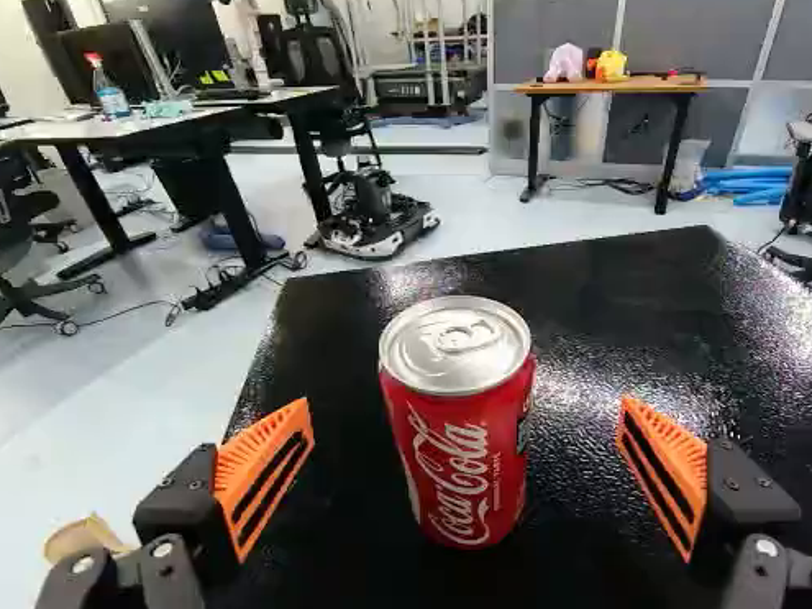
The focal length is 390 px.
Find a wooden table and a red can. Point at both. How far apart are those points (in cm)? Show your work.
Wooden table: pixel (625, 86), depth ≈ 210.9 cm
Red can: pixel (461, 445), depth ≈ 13.8 cm
Gap in the image plane ≈ 160.3 cm
Depth gap = 210.9 - 13.8 = 197.1 cm
Distance = sqrt(gap in the image plane^2 + depth gap^2) = sqrt(160.3^2 + 197.1^2) = 254.1 cm
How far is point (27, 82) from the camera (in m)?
4.012
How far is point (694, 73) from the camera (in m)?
2.422
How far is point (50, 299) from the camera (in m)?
2.018
